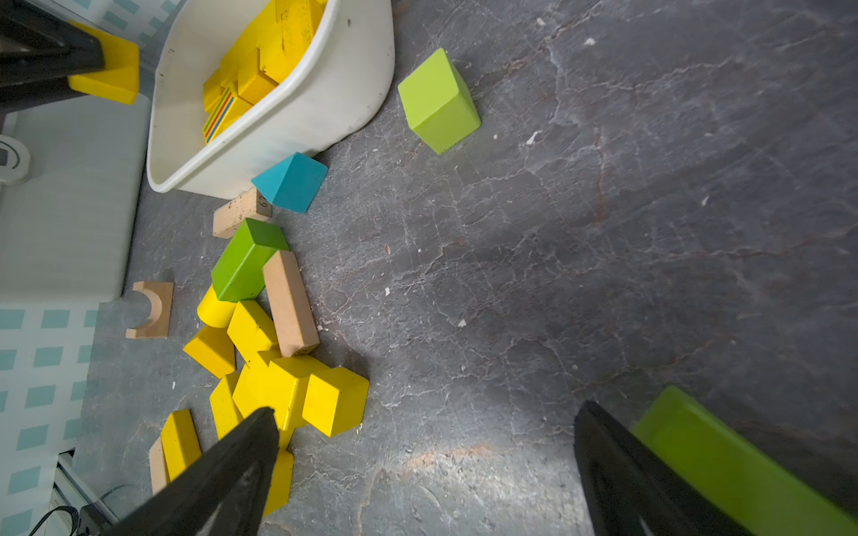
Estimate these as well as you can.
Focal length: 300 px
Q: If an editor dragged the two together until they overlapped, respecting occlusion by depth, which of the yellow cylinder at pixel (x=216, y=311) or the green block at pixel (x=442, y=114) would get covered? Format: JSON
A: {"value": "the yellow cylinder"}
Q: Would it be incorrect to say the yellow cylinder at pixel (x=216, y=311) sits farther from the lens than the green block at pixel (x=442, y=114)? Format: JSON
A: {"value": "no"}
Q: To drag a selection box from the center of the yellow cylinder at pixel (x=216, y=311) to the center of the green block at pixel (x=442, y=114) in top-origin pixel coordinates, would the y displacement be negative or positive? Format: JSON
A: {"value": "negative"}
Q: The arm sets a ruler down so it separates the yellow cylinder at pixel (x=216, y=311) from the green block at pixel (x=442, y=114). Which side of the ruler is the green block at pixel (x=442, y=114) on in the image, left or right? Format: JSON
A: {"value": "right"}
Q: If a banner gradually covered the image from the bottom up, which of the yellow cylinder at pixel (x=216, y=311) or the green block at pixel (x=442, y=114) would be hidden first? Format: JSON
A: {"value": "the yellow cylinder"}
